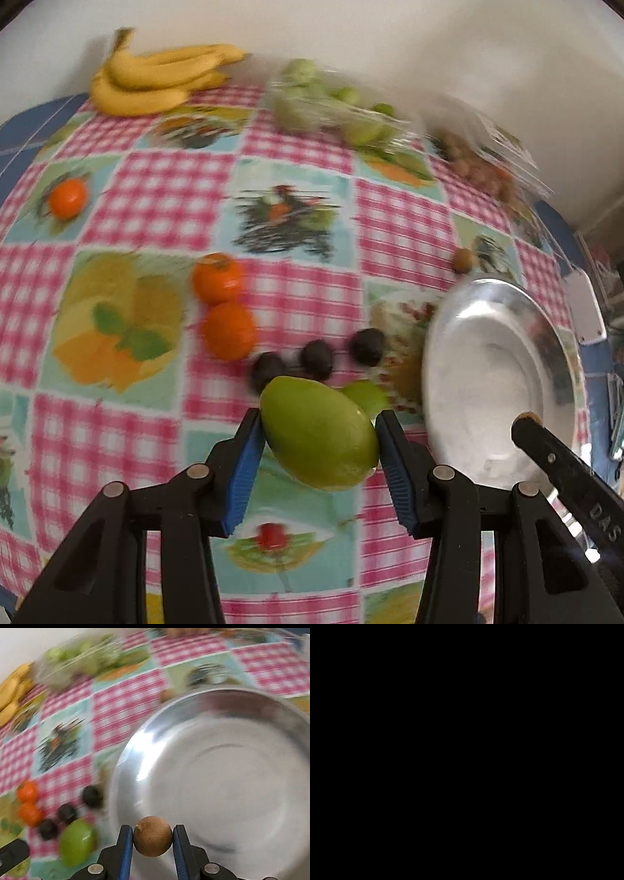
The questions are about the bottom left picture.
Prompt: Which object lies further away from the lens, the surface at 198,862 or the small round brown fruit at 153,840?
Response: I think the small round brown fruit at 153,840.

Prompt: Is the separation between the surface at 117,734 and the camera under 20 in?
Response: Yes.

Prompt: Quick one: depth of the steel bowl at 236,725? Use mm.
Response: Looks like 222 mm.

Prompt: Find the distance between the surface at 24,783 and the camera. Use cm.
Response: That's 23.8 cm.

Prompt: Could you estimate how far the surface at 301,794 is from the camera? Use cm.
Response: 16.2 cm from the camera.

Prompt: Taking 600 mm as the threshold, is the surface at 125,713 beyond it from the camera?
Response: No.

